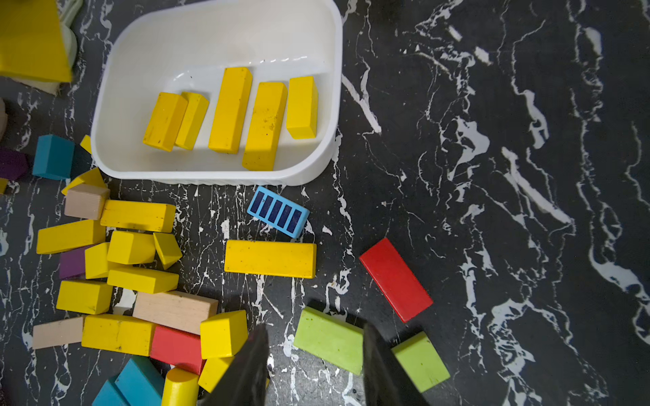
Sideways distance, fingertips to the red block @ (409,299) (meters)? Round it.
right: 0.08 m
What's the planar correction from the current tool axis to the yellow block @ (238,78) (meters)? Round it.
left: 0.09 m / up: 0.09 m
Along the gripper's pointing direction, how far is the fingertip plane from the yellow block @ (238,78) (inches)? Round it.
9 in
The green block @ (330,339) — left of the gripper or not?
no
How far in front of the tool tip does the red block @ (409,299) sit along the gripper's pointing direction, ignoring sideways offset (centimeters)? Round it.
7 cm
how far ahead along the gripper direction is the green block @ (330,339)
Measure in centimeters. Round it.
6 cm
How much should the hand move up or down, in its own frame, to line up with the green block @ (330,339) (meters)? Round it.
down: 0.09 m
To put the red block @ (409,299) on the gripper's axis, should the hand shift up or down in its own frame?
down
